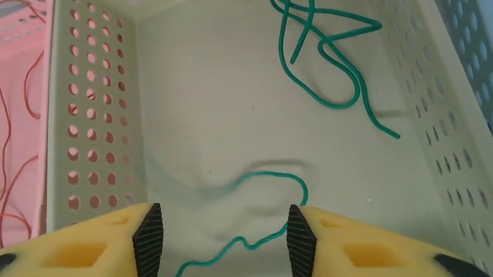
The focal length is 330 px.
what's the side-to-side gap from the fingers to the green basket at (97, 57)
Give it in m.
Left by 0.098 m
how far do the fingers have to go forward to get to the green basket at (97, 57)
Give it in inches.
6.7 in
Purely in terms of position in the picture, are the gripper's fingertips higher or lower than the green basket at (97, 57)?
Lower
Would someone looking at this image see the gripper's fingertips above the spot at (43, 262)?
Yes
